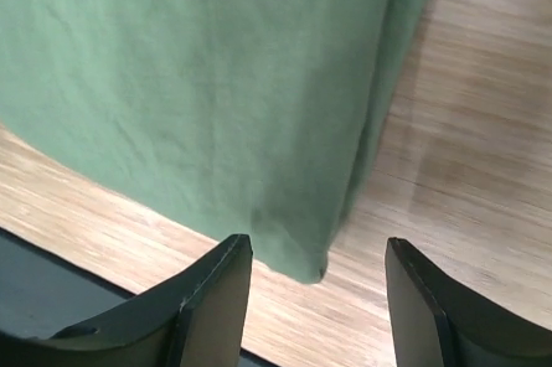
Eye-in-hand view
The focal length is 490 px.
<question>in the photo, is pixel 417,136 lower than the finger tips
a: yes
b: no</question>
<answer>b</answer>
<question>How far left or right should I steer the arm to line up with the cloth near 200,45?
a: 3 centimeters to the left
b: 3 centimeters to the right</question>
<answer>a</answer>
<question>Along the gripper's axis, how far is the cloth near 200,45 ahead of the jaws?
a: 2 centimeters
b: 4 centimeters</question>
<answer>b</answer>
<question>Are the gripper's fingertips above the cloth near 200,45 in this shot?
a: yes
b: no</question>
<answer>b</answer>
